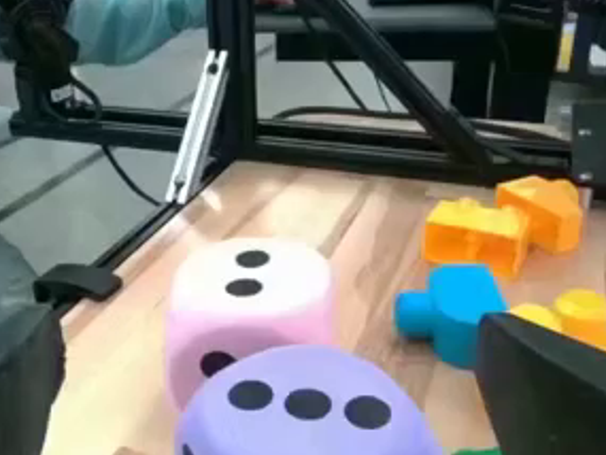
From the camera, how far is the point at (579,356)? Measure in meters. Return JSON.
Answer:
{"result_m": 0.093}
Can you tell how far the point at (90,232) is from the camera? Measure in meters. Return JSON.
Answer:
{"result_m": 2.276}
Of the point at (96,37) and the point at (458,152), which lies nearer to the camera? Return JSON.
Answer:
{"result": "point at (458,152)"}
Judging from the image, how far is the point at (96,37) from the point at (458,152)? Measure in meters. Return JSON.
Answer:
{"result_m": 0.405}
